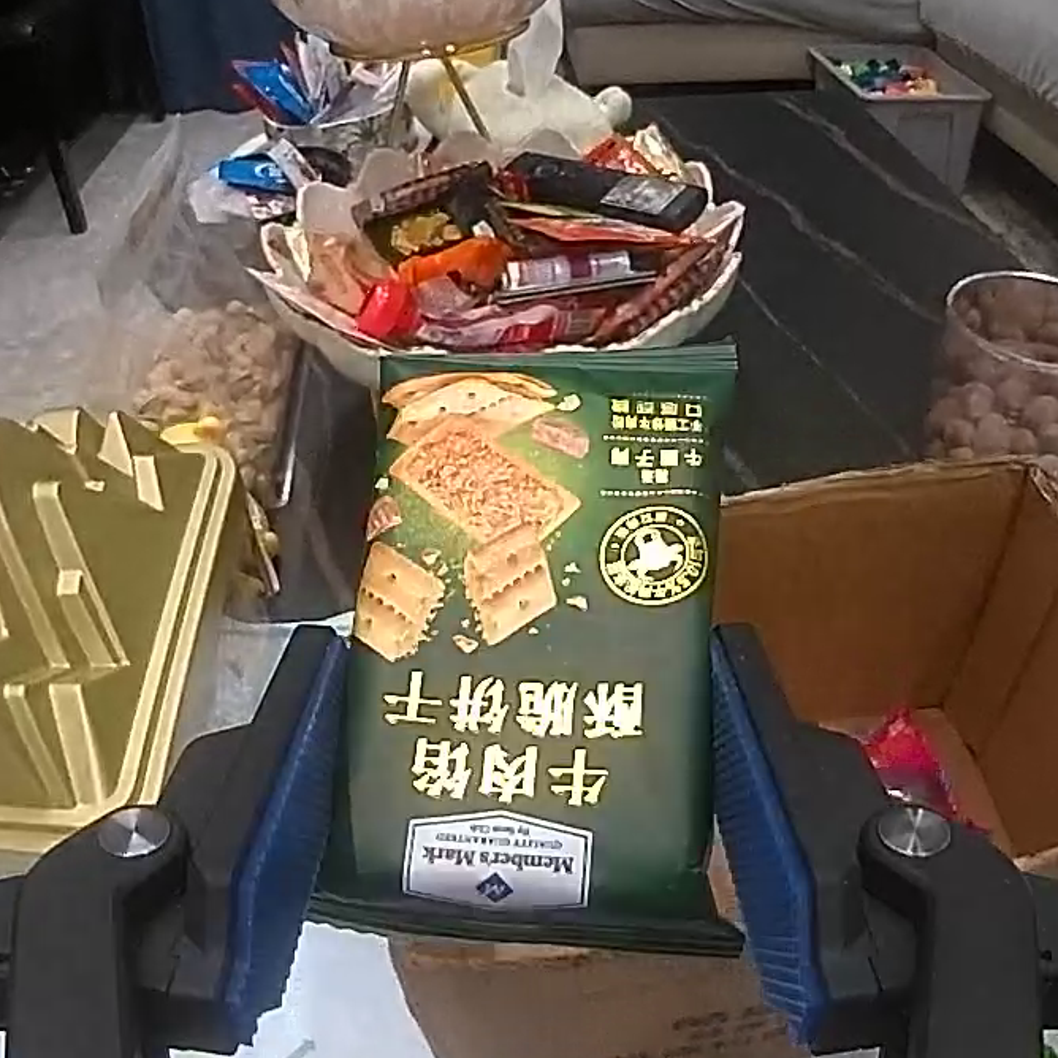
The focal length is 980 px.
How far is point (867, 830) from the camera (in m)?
0.076
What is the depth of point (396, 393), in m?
0.138
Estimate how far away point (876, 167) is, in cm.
88.6
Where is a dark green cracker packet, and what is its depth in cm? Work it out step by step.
Position in the image: (534, 642)
Opposite edges: (351, 652), (710, 650)
Span in the image = √((710 − 351)² + (652 − 650)²) = 359 px
True span ≈ 4.3 cm
Depth = focal length × true span / span in the image = 980 × 4.3 / 359 = 11.7 cm
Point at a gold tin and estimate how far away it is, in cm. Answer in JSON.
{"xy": [59, 626], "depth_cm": 29.9}
